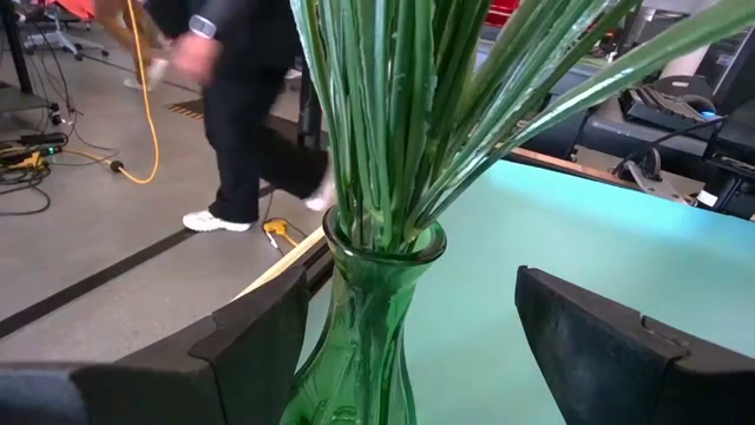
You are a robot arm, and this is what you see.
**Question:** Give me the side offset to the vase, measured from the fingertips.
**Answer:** left 2.0 cm

